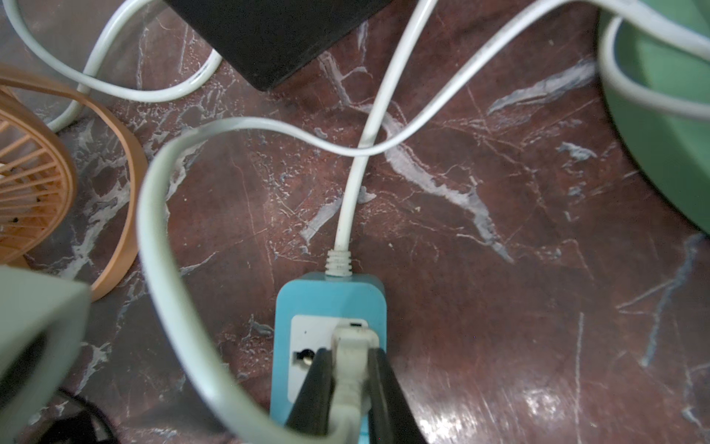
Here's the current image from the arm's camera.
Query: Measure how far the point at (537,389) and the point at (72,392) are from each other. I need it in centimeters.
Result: Looks like 29.6 centimeters.
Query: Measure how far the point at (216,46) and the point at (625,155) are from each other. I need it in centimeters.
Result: Looks like 20.2 centimeters.
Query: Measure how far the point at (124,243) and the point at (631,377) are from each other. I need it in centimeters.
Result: Looks like 28.5 centimeters.
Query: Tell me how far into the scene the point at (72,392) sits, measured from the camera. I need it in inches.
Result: The point at (72,392) sits about 7.0 inches away.
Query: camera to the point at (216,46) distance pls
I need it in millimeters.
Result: That's 123 millimeters.
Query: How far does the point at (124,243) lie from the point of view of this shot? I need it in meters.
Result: I'd estimate 0.168 meters.
